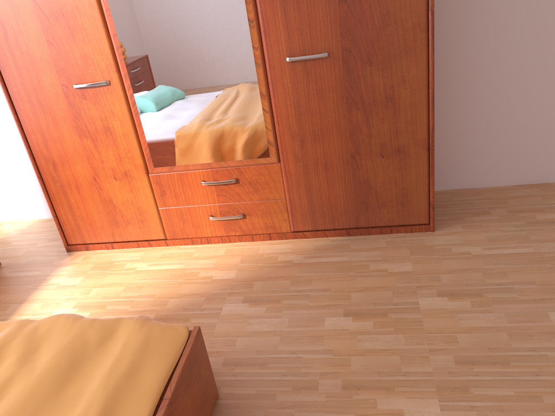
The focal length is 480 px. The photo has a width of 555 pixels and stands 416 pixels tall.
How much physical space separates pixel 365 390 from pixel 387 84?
4.11 ft

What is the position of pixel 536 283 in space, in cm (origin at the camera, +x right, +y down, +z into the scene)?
(103, 30, 191)

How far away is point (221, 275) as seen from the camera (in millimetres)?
2292

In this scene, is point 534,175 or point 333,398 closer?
point 333,398

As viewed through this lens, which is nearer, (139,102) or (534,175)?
(139,102)

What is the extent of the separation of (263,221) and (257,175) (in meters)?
0.26

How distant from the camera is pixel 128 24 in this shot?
210 cm

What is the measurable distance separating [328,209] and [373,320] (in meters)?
0.69

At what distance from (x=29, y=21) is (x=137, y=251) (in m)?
1.22

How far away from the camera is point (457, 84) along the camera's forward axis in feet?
8.12

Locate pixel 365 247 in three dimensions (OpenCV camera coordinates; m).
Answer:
(0.43, 0.19, 2.32)

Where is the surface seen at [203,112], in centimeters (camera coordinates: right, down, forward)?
(-35, -44, 224)

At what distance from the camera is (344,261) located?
2.24 metres

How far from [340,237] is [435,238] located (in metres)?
0.46

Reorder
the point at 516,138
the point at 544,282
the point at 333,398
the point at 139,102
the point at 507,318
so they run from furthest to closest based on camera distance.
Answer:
the point at 516,138 → the point at 139,102 → the point at 544,282 → the point at 507,318 → the point at 333,398

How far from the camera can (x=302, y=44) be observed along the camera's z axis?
205 cm

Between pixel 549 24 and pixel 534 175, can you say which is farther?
pixel 534 175

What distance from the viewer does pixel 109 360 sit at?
1.38 metres

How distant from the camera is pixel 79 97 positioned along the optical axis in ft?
7.54

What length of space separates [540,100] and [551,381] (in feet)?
5.05

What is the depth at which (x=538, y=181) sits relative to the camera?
2649 mm

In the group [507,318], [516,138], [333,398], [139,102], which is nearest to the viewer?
[333,398]

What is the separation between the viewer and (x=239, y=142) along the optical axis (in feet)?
7.50
